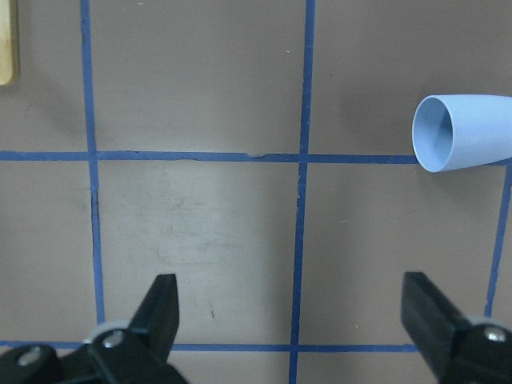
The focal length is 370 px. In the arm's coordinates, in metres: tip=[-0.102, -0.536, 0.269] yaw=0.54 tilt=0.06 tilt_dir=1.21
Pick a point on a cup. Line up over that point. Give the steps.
Cup: pixel (461, 131)
Where the gripper would land: (266, 184)
Offset right in the image ≈ 0.178 m
Offset up in the image ≈ 0.058 m
Image right, in the arm's axes = (cos(yaw), sin(yaw)) = (cos(0.54), sin(0.54)) = (0.858, 0.514)
Image up, in the arm's axes = (-sin(yaw), cos(yaw)) = (-0.514, 0.858)
Move = offset right × image right + offset up × image up = 0.178 × (0.858, 0.514) + 0.058 × (-0.514, 0.858) = (0.123, 0.141) m
Target = tip + move = (-0.102, -0.536) + (0.123, 0.141) = (0.021, -0.395) m
Length of the move = √(0.123² + 0.141²) = 0.187 m
Lined up before the move (within 0.02 m)? 0.187 ≥ 0.02, so no
